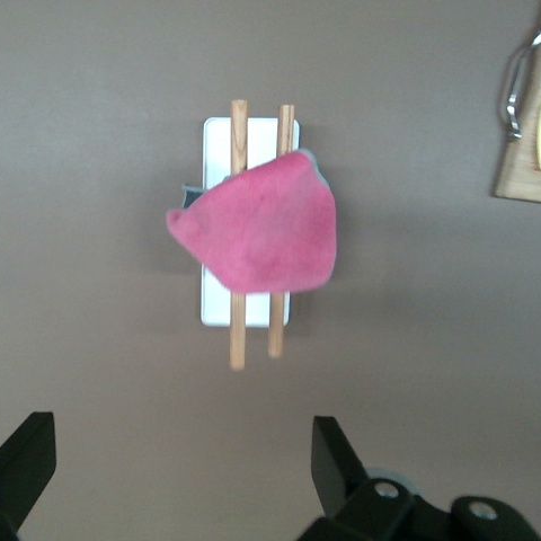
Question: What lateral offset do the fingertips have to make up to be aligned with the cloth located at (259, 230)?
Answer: Estimate: 51 mm right.

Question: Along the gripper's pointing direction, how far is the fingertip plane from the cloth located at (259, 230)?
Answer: Something like 224 mm.

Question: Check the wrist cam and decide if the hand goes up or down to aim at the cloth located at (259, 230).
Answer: Up in the wrist-cam view.

